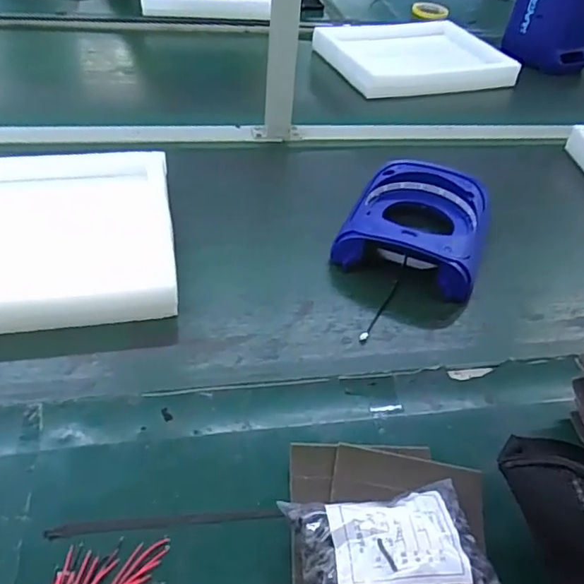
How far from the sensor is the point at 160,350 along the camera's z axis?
1.882ft

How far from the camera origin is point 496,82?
109.9 centimetres

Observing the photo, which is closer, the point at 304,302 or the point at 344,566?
the point at 344,566

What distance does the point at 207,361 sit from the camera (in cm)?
56.3

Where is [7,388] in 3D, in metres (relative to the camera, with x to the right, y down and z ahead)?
(-0.264, 0.089, 0.526)

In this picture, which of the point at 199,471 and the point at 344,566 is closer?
the point at 344,566

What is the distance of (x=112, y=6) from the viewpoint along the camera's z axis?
1.320m

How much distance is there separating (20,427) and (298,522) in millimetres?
257

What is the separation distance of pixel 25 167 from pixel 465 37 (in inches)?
36.42

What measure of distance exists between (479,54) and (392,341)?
78.8 centimetres

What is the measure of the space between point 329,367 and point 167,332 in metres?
0.174

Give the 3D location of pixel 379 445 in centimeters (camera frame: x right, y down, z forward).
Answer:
(7.7, 13.5, 49.6)

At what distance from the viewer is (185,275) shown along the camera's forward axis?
66.6 centimetres

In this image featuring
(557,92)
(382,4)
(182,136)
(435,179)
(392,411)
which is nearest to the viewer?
(392,411)

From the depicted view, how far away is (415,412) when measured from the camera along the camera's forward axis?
0.531 metres

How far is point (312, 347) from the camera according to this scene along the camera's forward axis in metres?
0.593

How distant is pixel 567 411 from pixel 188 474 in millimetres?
358

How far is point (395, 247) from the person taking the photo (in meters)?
0.654

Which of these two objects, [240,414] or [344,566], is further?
[240,414]

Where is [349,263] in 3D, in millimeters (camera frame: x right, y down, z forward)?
(68, -35, 674)

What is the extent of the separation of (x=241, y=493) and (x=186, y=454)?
6.1cm

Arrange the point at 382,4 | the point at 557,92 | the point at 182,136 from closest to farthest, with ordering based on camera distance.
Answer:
the point at 182,136 → the point at 557,92 → the point at 382,4

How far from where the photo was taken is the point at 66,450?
1.567ft
